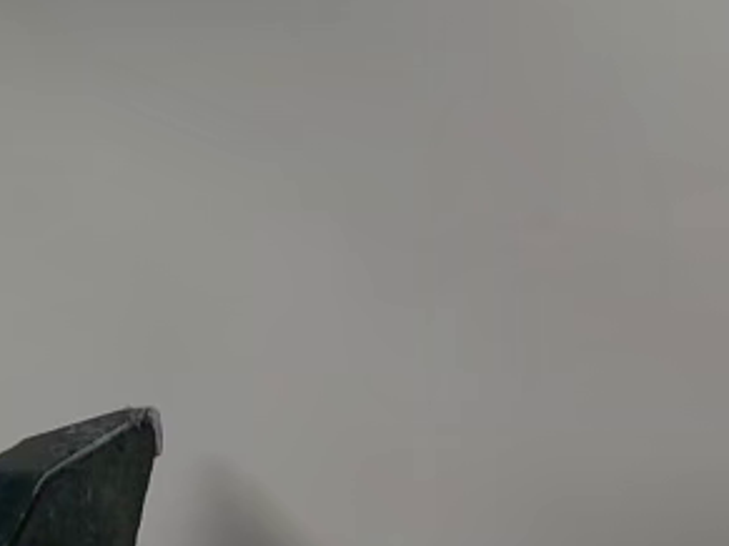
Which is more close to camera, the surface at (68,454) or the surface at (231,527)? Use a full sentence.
In the depth comparison of the surface at (68,454) and the surface at (231,527), the closer one is the surface at (68,454).
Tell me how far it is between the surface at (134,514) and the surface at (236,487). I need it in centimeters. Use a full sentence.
The distance from the surface at (134,514) to the surface at (236,487) is 2.1 centimetres.
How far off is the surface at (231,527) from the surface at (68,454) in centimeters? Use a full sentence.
The distance separating the surface at (68,454) and the surface at (231,527) is roughly 3.4 centimetres.
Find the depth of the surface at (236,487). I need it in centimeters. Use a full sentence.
The camera sees the surface at (236,487) at a depth of 11.2 centimetres.
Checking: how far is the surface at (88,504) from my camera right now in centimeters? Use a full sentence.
The image puts the surface at (88,504) at a depth of 8.1 centimetres.
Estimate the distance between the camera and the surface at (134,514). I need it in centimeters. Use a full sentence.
The depth of the surface at (134,514) is 9.2 centimetres.
